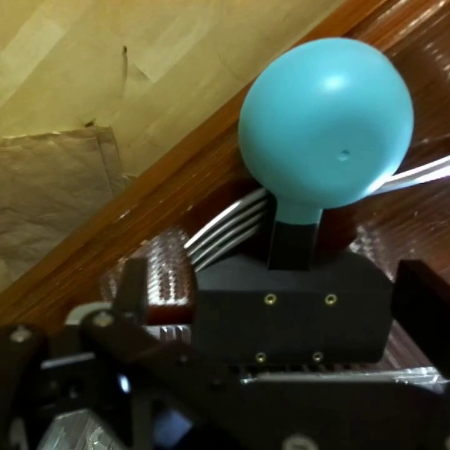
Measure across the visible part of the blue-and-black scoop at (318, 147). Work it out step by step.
Actual size ≈ 6.6 cm
Edge pixels: (253, 83), (367, 195)
Size in pixels = √((367 - 253)² + (195 - 83)²) = 160 px
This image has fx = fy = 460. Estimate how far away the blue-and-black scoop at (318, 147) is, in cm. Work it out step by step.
Depth = focal length × actual size / size in pixels = 460 × 6.6 / 160 = 19.0 cm
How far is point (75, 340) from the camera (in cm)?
11.4
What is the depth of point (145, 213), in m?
0.25
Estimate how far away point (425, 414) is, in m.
0.08
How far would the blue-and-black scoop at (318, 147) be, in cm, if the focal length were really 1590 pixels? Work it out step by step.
Depth = focal length × actual size / size in pixels = 1590 × 6.6 / 160 = 65.6 cm
